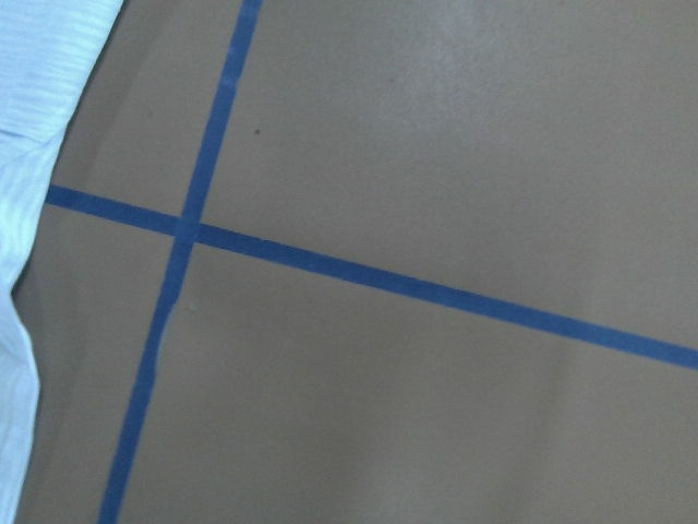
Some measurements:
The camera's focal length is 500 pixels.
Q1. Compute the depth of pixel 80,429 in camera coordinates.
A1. The depth of pixel 80,429 is 9.6 inches.

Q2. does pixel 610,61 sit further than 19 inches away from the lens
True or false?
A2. False.

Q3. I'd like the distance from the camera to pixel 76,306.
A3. Seen from the camera, pixel 76,306 lies at a depth of 9.8 inches.

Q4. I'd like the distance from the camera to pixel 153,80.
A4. The distance from the camera to pixel 153,80 is 10.1 inches.

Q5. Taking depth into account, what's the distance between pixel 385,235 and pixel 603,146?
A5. Going straight from pixel 385,235 to pixel 603,146 covers 4.8 inches.

